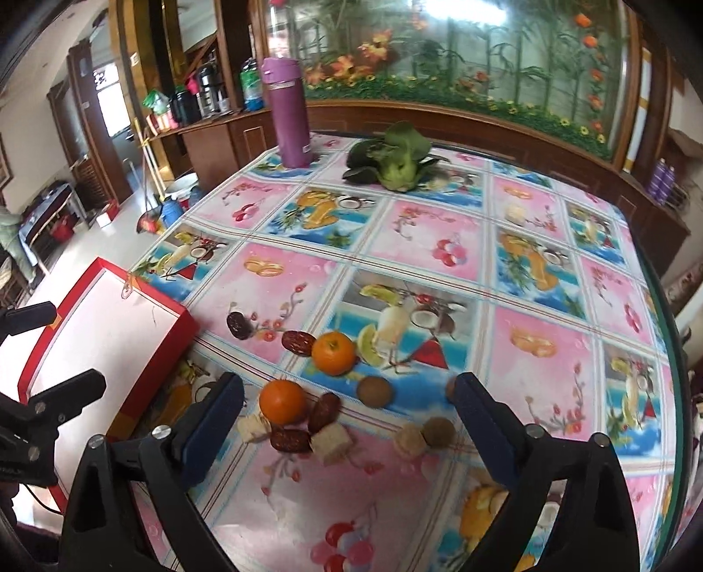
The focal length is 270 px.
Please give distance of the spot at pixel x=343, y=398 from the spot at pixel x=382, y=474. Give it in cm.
Around 6.5 centimetres, point to point.
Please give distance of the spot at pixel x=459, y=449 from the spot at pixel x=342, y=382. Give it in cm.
Around 10.3 centimetres, point to point.
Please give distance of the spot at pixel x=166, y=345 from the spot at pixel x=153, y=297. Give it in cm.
Around 8.6 centimetres, point to point.
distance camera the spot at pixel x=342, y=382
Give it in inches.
Close to 8.0 inches.
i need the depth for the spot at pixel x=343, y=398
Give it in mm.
It's roughly 193 millimetres from the lens.
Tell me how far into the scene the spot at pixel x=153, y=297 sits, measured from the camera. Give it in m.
Maybe 0.238 metres.
